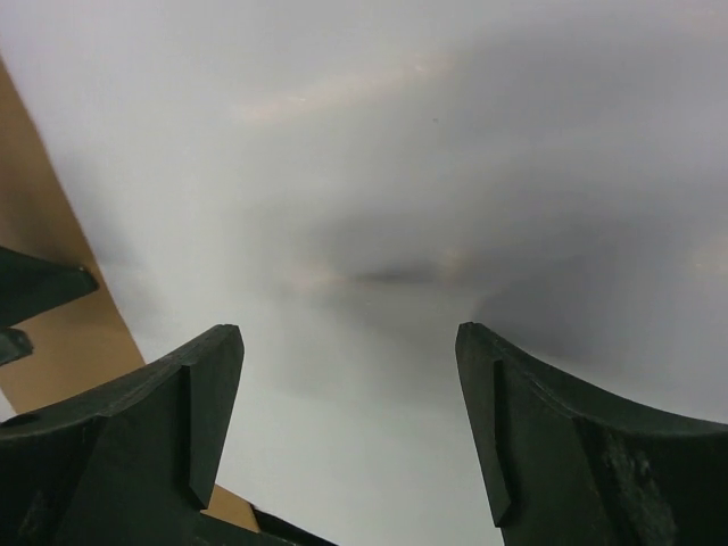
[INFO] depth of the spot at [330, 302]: 20.3 cm.
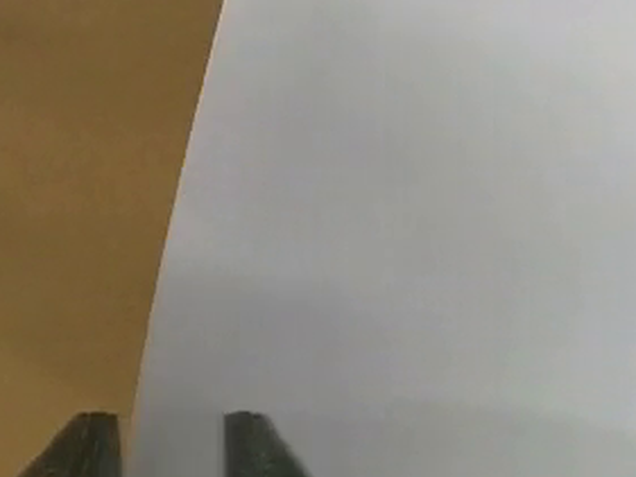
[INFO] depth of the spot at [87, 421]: 13.3 cm.
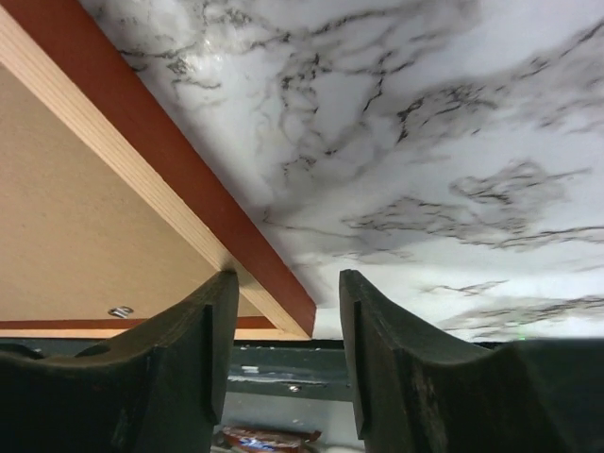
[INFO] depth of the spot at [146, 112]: 10.6 cm.
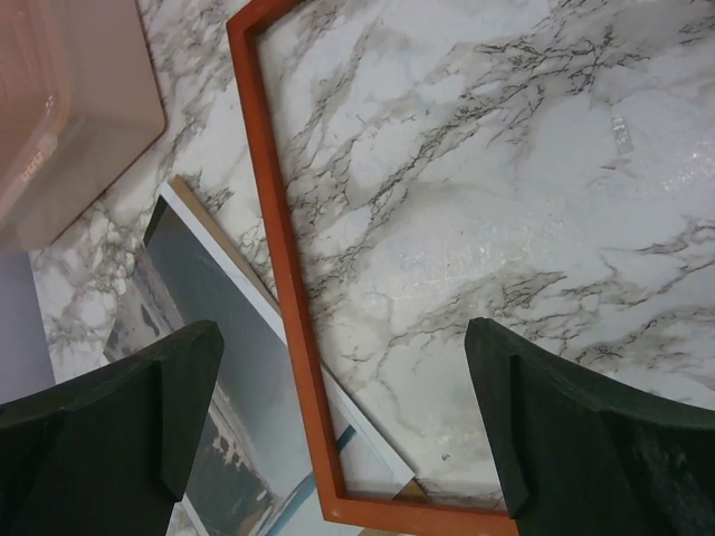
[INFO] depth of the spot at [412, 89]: 30.9 cm.
